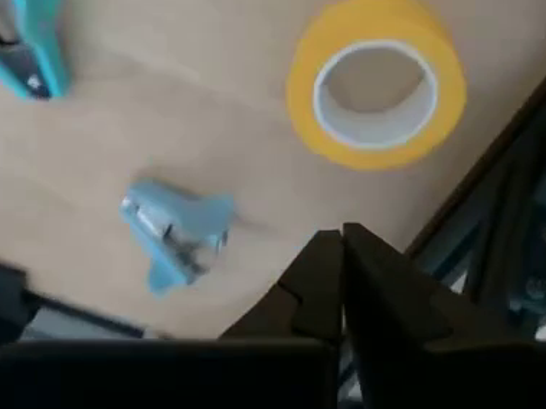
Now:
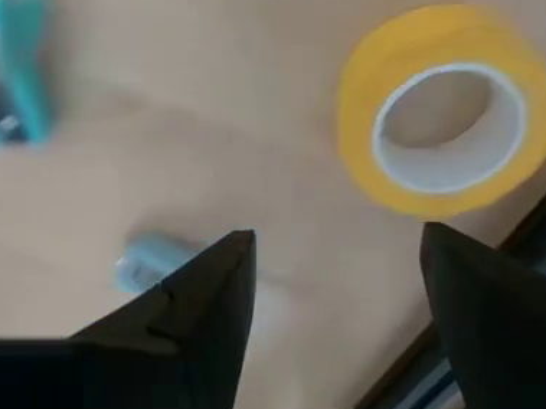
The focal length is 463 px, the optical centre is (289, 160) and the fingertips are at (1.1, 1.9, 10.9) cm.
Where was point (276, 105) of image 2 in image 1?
[245, 72]
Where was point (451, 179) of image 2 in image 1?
[377, 137]
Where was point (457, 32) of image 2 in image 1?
[383, 14]
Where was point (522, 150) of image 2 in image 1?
[434, 118]
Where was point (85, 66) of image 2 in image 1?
[95, 38]
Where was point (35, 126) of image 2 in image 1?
[55, 84]
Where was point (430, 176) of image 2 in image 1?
[359, 133]
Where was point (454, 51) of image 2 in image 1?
[379, 29]
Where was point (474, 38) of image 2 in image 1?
[396, 20]
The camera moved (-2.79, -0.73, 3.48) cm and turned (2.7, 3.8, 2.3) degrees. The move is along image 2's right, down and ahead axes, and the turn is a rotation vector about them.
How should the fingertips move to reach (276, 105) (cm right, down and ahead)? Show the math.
Match in image 1: (245, 72)
Lens distortion: small
Corrected for the turn = (245, 72) rotated by (-2.7, -3.8, -2.3) degrees = (211, 96)
Disparity in x = 211 − 276 = -65 px
Pixels from centre = 211 − 289 = -78 px
Depth = (focal length × move right − pixels from centre × move ahead) ÷ disparity = (463 × (-2.79) − (-78) × 3.48) ÷ (-65) = (-1291.77 − (-271.44)) ÷ (-65) = -1020.33 ÷ (-65) = 15.7 cm
Right of the camera = (x − centre x) × depth ÷ focal length = (276 − 289) × 15.7 ÷ 463 = -0.4 cm
Down from the camera = (y − centre y) × depth ÷ focal length = (105 − 160) × 15.7 ÷ 463 = -1.9 cm
From the fingertips = (right, down, depth) − fingertips = (-0.4, -1.9, 15.7) − (1.1, 1.9, 10.9) = (-1.5, -3.8, 4.8) cm
Is that point where the fingertips would close? no
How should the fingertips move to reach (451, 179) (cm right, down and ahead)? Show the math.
Match in image 1: (377, 137)
Lens distortion: small
Corrected for the turn = (377, 137) rotated by (-2.7, -3.8, -2.3) degrees = (345, 156)
Disparity in x = 345 − 451 = -106 px
Pixels from centre = 345 − 289 = 56 px
Depth = (focal length × move right − pixels from centre × move ahead) ÷ disparity = (463 × (-2.79) − 56 × 3.48) ÷ (-106) = (-1291.77 − 194.88) ÷ (-106) = -1486.65 ÷ (-106) = 14.0 cm
Right of the camera = (x − centre x) × depth ÷ focal length = (451 − 289) × 14.0 ÷ 463 = 4.9 cm
Down from the camera = (y − centre y) × depth ÷ focal length = (179 − 160) × 14.0 ÷ 463 = 0.6 cm
From the fingertips = (right, down, depth) − fingertips = (4.9, 0.6, 14.0) − (1.1, 1.9, 10.9) = (3.8, -1.3, 3.1) cm
Is that point where the fingertips would close? no
